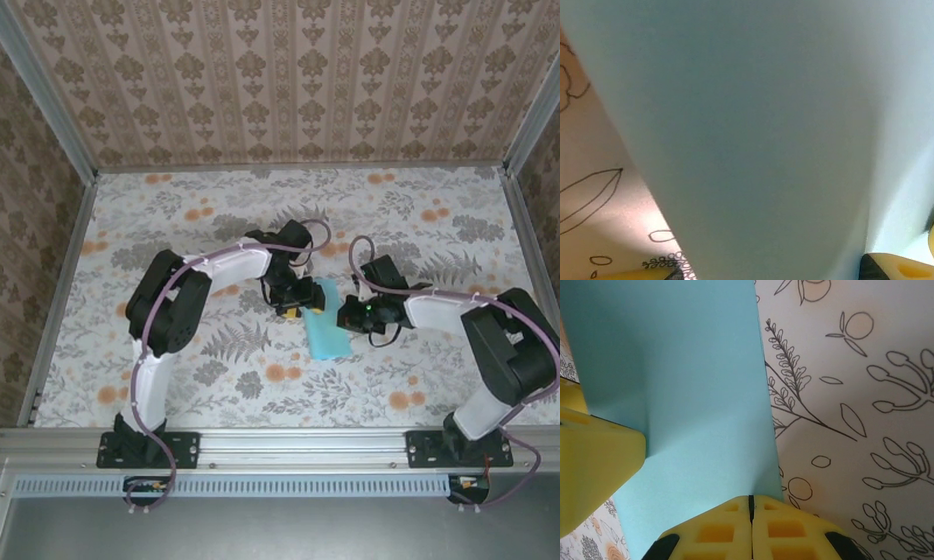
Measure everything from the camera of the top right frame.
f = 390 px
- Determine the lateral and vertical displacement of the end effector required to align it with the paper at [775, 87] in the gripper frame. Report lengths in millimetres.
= right by 1, up by 48
